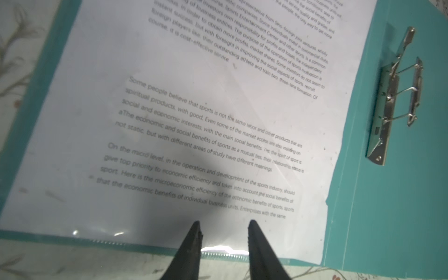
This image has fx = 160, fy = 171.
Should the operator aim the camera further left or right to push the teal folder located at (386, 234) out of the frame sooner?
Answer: Left.
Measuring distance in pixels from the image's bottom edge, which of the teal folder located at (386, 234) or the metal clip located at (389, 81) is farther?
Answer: The metal clip.
